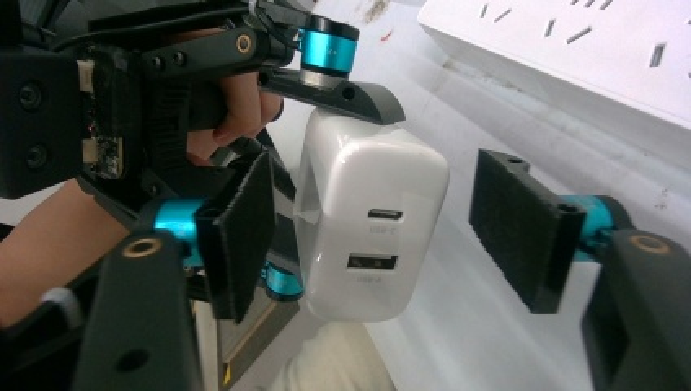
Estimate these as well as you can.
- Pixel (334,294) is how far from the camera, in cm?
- roughly 8.6 cm
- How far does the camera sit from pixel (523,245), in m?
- roughly 0.078 m
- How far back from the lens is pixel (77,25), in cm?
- roughly 12.5 cm
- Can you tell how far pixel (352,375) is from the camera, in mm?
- roughly 336 mm
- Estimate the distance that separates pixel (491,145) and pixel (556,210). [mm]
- roughly 111 mm
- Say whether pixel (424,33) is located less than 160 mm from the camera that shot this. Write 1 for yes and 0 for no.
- 0
